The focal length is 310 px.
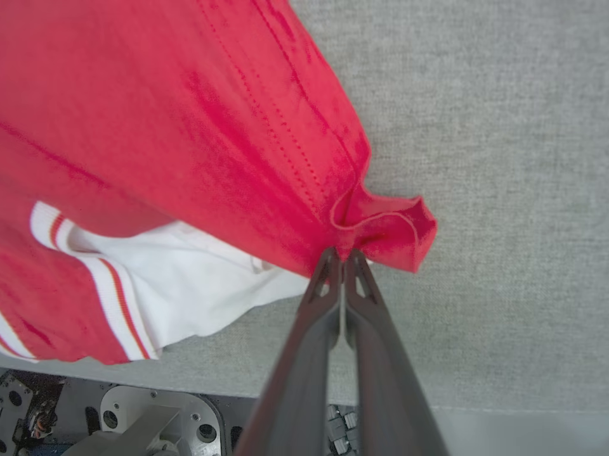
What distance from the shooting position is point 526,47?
9.9cm

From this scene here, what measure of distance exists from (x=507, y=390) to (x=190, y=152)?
161 millimetres

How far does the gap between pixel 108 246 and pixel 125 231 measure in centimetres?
1.3

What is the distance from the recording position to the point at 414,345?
0.127m

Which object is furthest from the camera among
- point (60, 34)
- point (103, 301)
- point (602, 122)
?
point (103, 301)

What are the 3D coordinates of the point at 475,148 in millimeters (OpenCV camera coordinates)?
(62, -29, 107)

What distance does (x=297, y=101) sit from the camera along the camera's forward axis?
10.9 cm

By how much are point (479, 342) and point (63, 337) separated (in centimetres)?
18.6

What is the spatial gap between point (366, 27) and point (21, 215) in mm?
160

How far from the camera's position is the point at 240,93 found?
0.360 ft

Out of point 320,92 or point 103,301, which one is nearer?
point 320,92

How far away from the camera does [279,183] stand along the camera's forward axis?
4.53 inches

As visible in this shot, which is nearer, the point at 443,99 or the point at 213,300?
the point at 443,99

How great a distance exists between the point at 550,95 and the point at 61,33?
0.179 meters

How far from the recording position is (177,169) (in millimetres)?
121

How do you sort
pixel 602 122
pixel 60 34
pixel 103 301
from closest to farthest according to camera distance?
pixel 602 122 < pixel 60 34 < pixel 103 301

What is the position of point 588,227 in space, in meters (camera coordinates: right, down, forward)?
(0.104, 0.000, 0.104)

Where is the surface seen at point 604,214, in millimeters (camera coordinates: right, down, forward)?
(109, -5, 102)

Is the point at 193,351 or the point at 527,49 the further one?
the point at 193,351

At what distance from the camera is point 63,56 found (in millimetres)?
119

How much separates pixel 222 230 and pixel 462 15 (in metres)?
0.115

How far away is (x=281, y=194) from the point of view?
0.116 meters

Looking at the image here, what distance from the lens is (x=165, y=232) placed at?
13.0 centimetres
